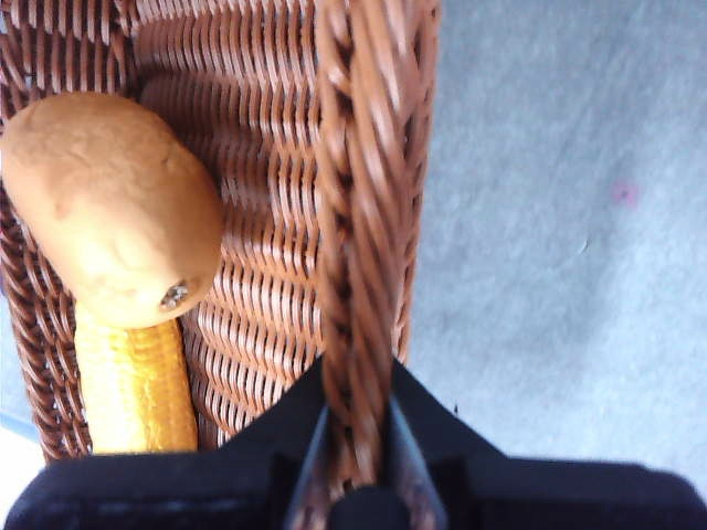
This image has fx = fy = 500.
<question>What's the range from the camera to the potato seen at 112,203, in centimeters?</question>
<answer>14.7 cm</answer>
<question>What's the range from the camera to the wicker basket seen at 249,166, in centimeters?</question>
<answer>17.3 cm</answer>
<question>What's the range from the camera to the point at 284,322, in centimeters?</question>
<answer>17.8 cm</answer>
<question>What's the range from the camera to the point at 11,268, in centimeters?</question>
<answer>20.3 cm</answer>
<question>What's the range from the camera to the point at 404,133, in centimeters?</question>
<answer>8.9 cm</answer>
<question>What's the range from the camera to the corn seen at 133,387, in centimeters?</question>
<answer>19.2 cm</answer>
